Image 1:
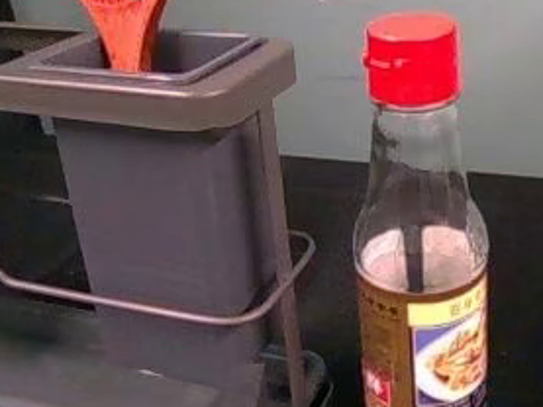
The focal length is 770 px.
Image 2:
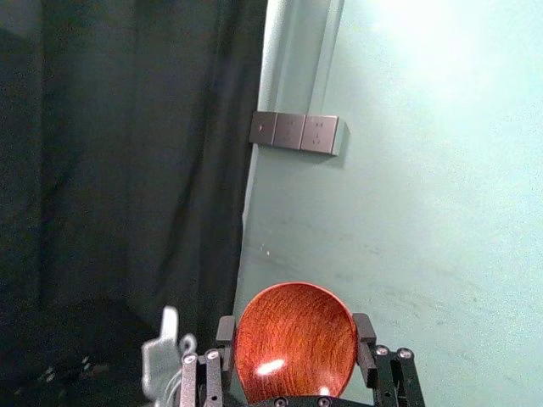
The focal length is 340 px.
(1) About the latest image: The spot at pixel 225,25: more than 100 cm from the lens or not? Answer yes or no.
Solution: no
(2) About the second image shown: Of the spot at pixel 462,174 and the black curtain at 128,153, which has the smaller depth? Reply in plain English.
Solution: The spot at pixel 462,174 sits closer.
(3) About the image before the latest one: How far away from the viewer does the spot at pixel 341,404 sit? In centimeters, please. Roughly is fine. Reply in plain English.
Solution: It's 34 cm away.
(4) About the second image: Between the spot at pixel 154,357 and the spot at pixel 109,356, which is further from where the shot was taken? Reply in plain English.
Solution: the spot at pixel 109,356
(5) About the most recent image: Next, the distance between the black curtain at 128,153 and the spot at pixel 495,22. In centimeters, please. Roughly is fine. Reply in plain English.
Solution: Somewhere around 79 cm.
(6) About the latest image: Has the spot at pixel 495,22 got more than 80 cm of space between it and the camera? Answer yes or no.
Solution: no
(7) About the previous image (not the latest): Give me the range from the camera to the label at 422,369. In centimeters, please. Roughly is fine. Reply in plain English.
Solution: 27 cm or so.
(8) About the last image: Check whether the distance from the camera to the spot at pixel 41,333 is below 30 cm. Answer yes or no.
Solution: no
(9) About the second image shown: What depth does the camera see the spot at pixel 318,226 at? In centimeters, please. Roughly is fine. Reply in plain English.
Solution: The depth is 83 cm.
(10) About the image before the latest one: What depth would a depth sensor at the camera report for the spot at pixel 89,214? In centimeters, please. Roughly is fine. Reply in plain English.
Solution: That's 28 cm.
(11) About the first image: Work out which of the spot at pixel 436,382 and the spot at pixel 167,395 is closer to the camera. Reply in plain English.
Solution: The spot at pixel 436,382 is nearer the lens.
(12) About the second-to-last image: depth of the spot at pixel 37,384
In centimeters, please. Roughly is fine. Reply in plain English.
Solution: I'd say 36 cm.
